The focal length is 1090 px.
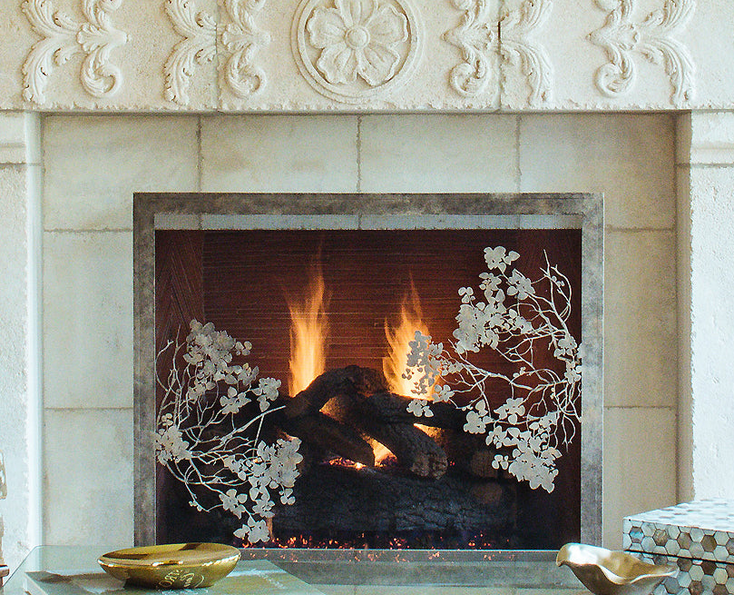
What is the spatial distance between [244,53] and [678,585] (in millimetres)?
1836

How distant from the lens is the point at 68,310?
274 centimetres

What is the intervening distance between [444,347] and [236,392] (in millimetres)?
526

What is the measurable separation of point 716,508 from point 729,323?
1.42 metres

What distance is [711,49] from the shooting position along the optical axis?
2617 mm

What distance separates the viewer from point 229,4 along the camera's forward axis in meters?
2.63

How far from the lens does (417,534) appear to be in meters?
2.68

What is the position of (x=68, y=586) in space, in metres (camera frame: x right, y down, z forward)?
(-0.30, 0.29, 1.09)

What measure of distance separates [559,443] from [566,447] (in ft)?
0.07

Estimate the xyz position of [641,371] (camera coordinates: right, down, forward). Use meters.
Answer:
(0.68, 0.19, 2.71)

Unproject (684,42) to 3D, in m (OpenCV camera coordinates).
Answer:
(0.75, -0.60, 2.62)

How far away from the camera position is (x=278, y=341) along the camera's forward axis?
8.96ft

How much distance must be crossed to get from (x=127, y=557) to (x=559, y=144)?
192 cm

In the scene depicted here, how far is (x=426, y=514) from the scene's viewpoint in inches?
106

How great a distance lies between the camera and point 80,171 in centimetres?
275

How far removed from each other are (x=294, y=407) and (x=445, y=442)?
0.39 metres

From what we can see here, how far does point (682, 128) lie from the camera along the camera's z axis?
2685 millimetres

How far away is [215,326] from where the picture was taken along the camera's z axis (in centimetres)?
272
